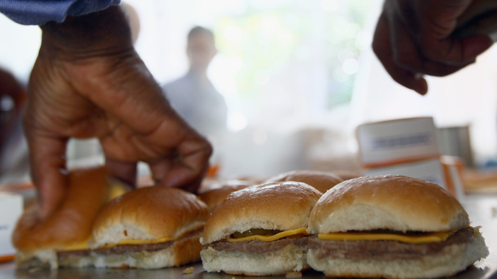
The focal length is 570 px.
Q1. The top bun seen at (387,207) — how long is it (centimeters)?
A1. Maybe 6.7 cm.

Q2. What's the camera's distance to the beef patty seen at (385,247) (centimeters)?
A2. Roughly 25.0 cm from the viewpoint.

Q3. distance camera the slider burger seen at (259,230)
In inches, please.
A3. It's about 11.3 in away.

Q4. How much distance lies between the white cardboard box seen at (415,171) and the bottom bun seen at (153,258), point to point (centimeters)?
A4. Close to 23.8 cm.

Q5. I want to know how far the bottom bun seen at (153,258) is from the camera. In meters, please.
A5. It's about 0.324 m away.

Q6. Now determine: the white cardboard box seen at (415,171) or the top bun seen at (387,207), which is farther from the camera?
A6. The white cardboard box.

